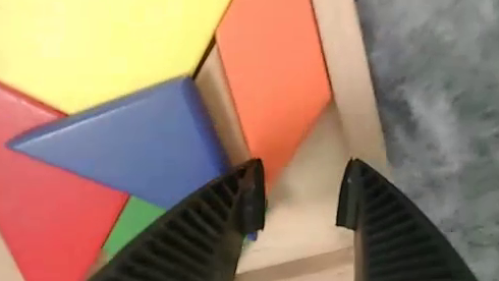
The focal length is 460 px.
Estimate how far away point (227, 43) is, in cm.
12.3
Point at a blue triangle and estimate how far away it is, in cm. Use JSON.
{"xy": [135, 147], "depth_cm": 12.5}
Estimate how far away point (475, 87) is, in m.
0.134
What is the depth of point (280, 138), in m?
0.133
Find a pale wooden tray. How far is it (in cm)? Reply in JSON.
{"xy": [346, 31], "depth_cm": 12.2}
